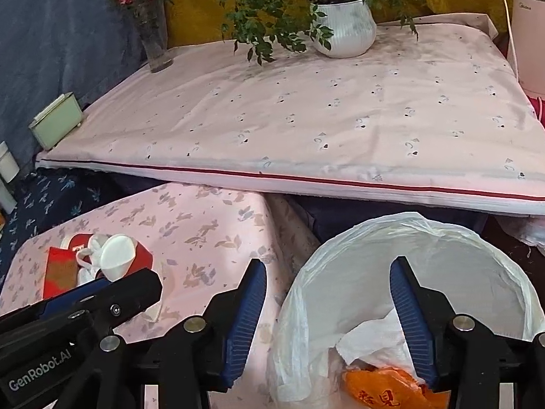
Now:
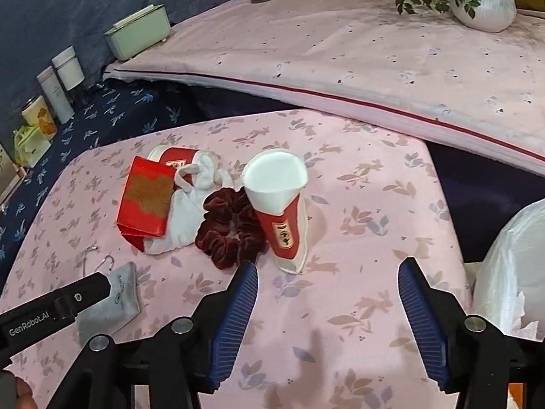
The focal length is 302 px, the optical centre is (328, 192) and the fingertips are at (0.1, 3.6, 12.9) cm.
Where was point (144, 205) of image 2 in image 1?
[60, 284]
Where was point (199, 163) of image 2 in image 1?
[91, 246]
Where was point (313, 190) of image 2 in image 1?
[168, 255]
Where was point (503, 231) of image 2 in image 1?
[300, 269]
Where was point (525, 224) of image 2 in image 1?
[324, 258]
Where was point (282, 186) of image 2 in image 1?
[117, 263]
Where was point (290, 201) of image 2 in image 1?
[124, 273]
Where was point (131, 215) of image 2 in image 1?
[52, 293]
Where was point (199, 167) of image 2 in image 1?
[91, 250]
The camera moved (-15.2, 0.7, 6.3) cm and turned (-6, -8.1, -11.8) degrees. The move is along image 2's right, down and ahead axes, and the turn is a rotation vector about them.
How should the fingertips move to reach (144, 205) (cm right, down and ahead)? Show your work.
Match in image 1: (60, 284)
Lens distortion: too large to triangulate
Depth ≈ 26.5 cm
Right of the camera ≈ -18.7 cm
Down from the camera ≈ 1.4 cm
From the fingertips = (right, down, depth) - fingertips = (-18.7, 1.4, 26.5) - (0.1, 3.6, 12.9) = (-18.8, -2.2, 13.6) cm
Between the fingers? no
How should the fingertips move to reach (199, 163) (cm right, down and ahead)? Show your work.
Match in image 1: (91, 246)
Lens distortion: too large to triangulate
Depth ≈ 31.2 cm
Right of the camera ≈ -14.3 cm
Down from the camera ≈ -3.2 cm
From the fingertips = (right, down, depth) - fingertips = (-14.3, -3.2, 31.2) - (0.1, 3.6, 12.9) = (-14.4, -6.8, 18.3) cm
Between the fingers? no
